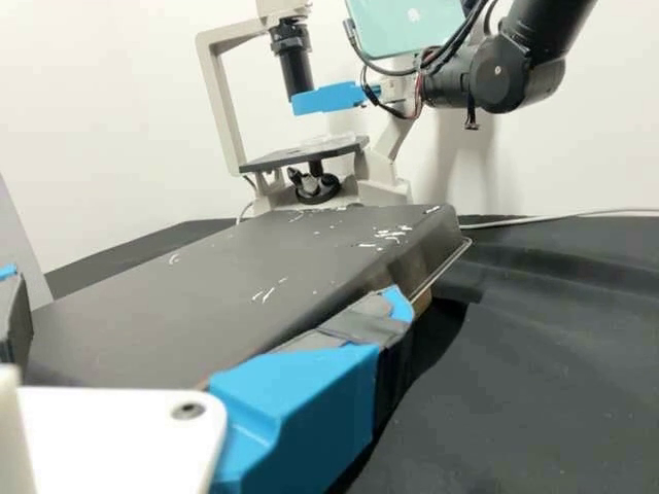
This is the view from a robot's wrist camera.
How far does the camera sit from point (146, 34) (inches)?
46.1
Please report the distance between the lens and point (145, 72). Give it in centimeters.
122.0
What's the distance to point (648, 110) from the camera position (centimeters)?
59.6
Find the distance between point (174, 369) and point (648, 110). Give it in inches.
25.6
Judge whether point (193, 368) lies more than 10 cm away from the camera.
Yes
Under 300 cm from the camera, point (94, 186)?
Yes
